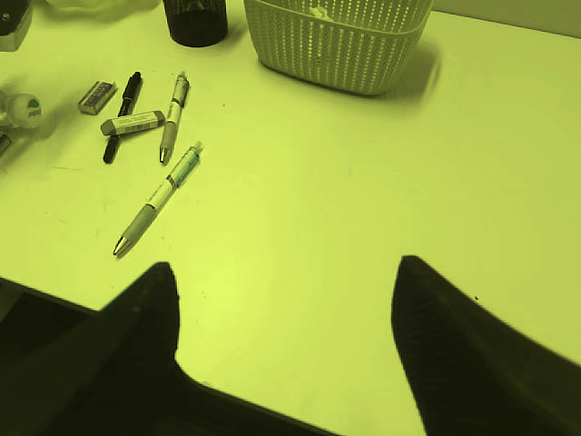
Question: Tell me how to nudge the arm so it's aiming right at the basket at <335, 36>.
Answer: Right by 0.056m, then up by 0.037m.

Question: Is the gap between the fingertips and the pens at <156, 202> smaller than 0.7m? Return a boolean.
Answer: True

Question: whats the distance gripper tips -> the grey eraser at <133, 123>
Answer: 0.389m.

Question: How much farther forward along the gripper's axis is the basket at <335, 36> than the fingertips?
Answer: 0.390m.

